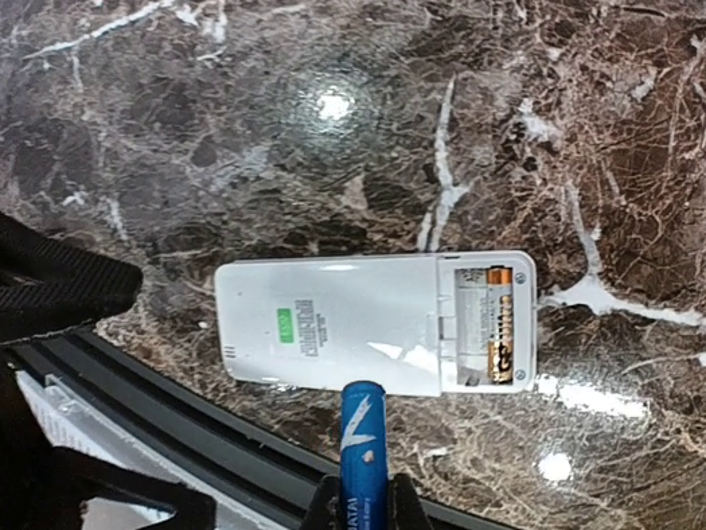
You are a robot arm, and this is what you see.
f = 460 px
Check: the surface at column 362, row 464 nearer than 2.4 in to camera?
No.

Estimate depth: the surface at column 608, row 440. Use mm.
It's about 161 mm away.

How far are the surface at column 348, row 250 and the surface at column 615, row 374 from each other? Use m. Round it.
They're about 0.12 m apart.

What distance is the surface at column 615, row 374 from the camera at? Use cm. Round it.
Around 16 cm.

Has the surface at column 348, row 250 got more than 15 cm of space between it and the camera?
Yes.

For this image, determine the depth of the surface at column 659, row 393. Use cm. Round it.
Depth: 15 cm.

